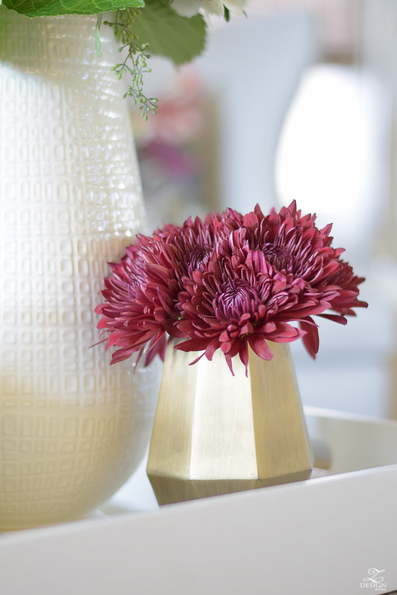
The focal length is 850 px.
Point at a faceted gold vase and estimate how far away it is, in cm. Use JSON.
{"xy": [227, 426], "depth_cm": 46.0}
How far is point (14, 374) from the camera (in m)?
0.480
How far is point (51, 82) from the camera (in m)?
0.500
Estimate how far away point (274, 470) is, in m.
0.459
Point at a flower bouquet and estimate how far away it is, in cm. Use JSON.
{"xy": [233, 325], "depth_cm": 42.6}
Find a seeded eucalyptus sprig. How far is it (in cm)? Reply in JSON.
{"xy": [132, 59], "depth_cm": 50.3}
